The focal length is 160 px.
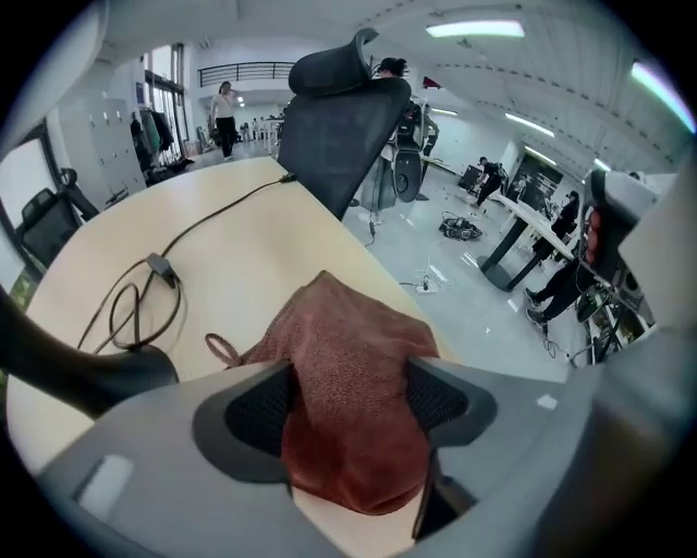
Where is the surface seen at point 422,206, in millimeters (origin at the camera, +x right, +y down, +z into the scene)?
(1155, -1129, 2316)

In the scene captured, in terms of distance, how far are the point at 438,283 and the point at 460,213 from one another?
2183mm

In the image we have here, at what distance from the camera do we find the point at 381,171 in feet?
4.555

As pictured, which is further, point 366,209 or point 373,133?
point 366,209

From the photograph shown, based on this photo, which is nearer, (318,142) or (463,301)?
(318,142)

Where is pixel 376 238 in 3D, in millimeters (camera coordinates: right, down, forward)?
(274, -394, 1547)

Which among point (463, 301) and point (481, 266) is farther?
point (481, 266)

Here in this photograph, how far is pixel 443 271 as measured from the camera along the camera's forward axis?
1.354 m

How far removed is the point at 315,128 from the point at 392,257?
117.0 cm

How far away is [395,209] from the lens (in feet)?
6.756

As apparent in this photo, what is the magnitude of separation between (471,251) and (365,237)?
1.319 meters

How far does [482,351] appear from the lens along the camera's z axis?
88.1 centimetres

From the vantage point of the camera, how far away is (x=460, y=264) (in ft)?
4.836

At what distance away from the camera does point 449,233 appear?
71.38 inches

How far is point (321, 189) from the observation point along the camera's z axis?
1.203 ft

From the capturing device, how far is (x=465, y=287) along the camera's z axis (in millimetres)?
1267

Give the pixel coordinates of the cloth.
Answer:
(350, 403)

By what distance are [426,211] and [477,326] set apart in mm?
1798
